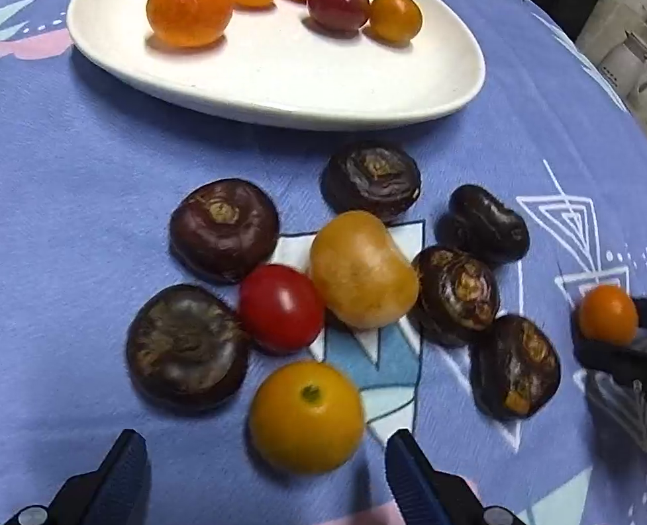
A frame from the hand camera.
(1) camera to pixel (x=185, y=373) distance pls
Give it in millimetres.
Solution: 114 mm
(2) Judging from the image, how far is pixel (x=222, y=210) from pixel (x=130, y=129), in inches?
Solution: 3.1 in
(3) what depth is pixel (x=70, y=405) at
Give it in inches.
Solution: 4.5 in
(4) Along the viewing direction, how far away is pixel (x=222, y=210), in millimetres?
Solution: 146 mm
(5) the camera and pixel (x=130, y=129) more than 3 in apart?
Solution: Yes
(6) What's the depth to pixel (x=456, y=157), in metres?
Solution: 0.219 m
